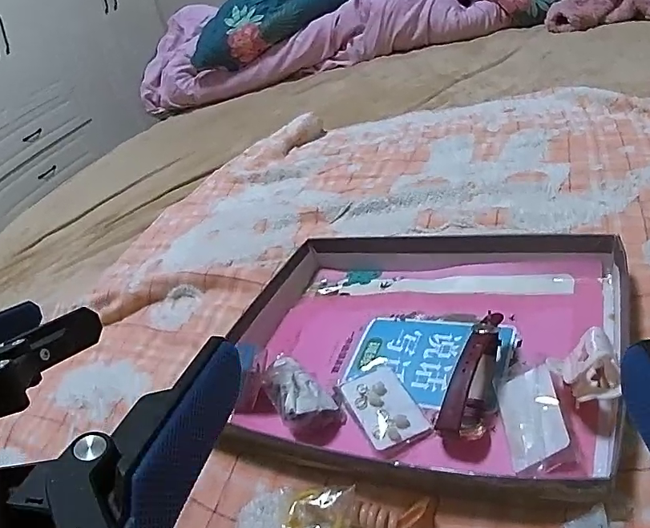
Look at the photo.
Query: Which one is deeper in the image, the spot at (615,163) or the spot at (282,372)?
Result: the spot at (615,163)
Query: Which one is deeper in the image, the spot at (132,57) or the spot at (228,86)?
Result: the spot at (132,57)
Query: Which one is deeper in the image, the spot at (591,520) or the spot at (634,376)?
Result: the spot at (591,520)
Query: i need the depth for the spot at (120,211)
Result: 96.6cm
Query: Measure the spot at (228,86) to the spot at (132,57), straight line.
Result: 144.0cm
